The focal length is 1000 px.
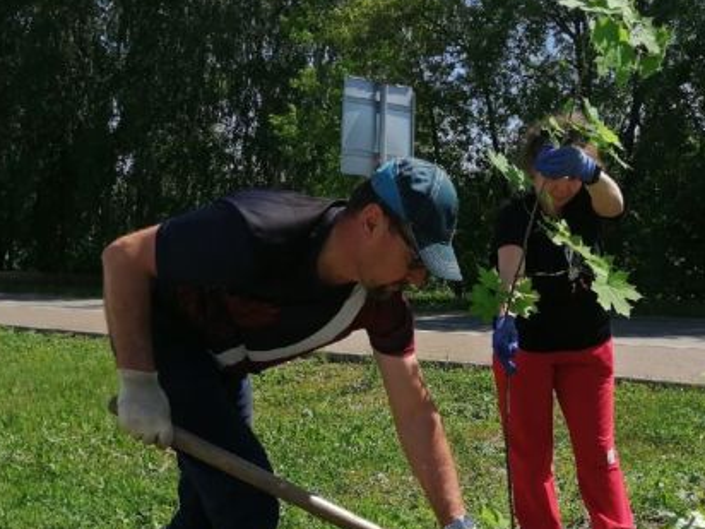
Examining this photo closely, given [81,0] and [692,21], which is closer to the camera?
[692,21]

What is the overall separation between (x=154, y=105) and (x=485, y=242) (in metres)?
9.51

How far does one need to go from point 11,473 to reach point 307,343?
334 cm

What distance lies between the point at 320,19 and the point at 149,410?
18.3 metres

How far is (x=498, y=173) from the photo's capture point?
292 centimetres

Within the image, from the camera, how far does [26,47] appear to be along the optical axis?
25.3m

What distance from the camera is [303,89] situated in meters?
20.0

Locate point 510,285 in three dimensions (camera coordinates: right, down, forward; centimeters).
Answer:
(46, 6, 289)

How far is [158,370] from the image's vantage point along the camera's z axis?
2.69 meters

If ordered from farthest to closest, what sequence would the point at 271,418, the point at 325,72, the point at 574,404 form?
1. the point at 325,72
2. the point at 271,418
3. the point at 574,404

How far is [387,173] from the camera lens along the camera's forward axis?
2.33 m

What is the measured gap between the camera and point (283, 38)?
23.7m

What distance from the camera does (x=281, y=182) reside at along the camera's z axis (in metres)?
23.5

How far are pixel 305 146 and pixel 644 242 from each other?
6.80 metres

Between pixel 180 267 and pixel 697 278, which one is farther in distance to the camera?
pixel 697 278

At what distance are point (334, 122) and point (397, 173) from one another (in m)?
17.3

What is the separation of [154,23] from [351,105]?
1755 centimetres

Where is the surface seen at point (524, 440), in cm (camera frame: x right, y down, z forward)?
(61, 63, 348)

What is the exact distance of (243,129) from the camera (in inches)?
959

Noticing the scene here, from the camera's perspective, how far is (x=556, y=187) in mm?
3183

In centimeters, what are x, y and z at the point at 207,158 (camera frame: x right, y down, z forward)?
(-346, -253, 2440)

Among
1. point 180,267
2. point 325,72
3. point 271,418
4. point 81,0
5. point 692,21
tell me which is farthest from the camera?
point 81,0

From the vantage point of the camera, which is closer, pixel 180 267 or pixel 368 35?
pixel 180 267
